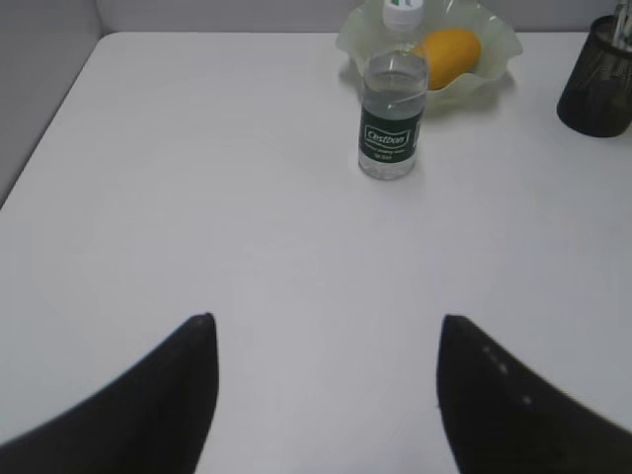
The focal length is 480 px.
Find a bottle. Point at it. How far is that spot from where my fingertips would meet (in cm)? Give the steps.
Where the fingertips would meet: at (327, 352), depth ≈ 12.0 cm
Bottle: at (396, 73), depth ≈ 40.2 cm
Forward = object depth - fingertip depth = 40.2 - 12.0 = 28.2 cm
Right of the fingertips ≈ 6.2 cm
Down from the fingertips ≈ -15.4 cm
Distance = sqrt(forward^2 + right^2 + down^2) = sqrt(28.2^2 + 6.2^2 + (-15.4)^2) = 32.7 cm
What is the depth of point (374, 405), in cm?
33.0
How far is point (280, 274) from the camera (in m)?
0.407
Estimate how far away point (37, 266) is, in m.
0.413
